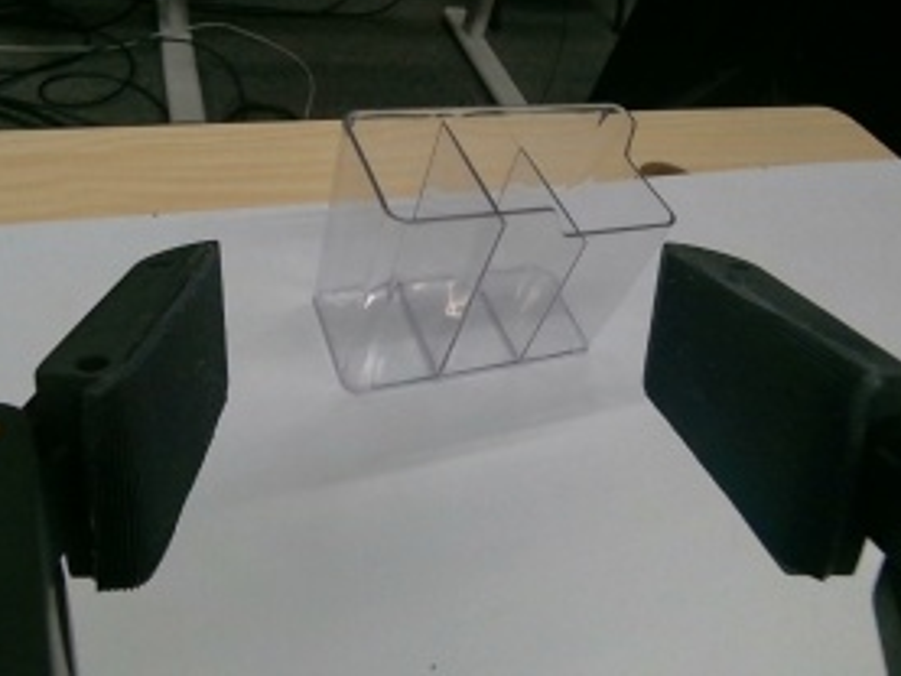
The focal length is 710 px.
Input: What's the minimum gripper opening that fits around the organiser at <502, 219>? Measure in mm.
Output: It measures about 139 mm.
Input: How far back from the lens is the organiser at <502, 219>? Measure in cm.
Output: The organiser at <502, 219> sits about 25.0 cm away.
